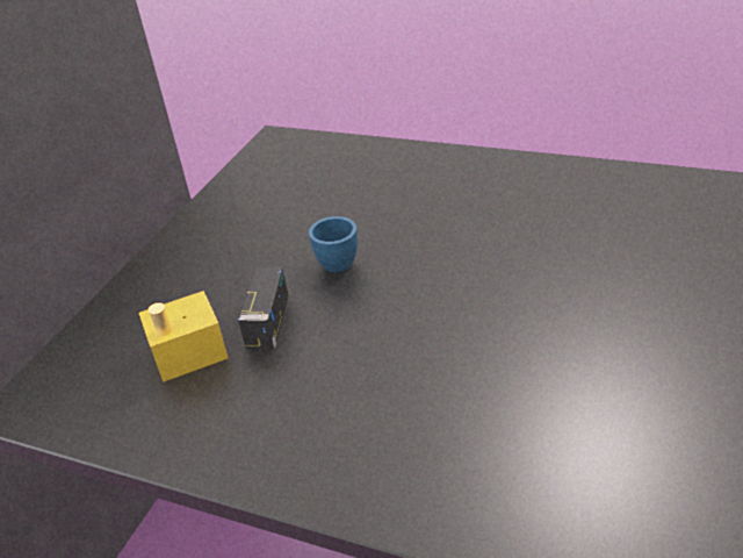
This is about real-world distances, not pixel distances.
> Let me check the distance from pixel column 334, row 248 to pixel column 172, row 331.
~9.9in
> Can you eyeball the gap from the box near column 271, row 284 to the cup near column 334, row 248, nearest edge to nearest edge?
~2.4in
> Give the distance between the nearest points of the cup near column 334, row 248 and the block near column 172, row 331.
~6.6in
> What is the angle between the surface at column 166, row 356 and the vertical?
~0 degrees
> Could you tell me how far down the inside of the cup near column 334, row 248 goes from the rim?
~2.1in
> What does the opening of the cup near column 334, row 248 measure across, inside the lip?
~2.3in
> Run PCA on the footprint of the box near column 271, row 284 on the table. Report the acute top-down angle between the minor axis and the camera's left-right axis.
~9 degrees
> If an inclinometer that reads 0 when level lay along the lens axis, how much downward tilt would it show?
~38 degrees
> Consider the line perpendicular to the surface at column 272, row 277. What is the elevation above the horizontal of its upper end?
~89 degrees
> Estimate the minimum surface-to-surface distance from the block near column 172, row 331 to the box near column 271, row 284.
~1.0in
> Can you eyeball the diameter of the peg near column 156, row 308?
~0.7in
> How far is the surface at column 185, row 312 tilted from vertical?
~89 degrees
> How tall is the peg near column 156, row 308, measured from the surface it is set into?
~1.4in
